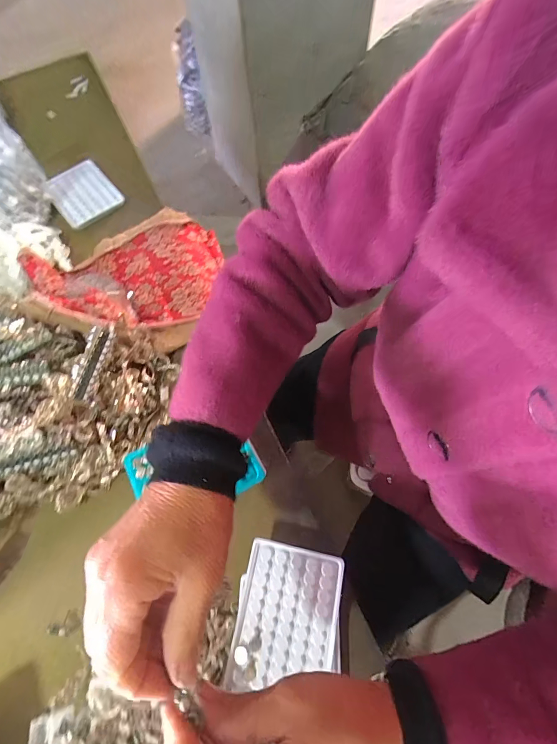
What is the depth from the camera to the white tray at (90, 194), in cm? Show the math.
Opposite edges: (56, 209), (109, 179)
True size across the view ≈ 10.4 cm
Apparent size = sqrt((109 - 56)^2 + (209 - 179)^2) = 61 px
Focal length ≈ 350 px
Depth = focal length * true size / apparent size = 350 * 10.4 / 61 = 59.7 cm
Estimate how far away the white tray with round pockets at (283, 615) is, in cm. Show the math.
Opposite edges: (262, 539), (262, 690)
True size across the view ≈ 14.7 cm
Apparent size = 690 - 539 = 151 px
Depth = focal length * true size / apparent size = 350 * 14.7 / 151 = 34.1 cm
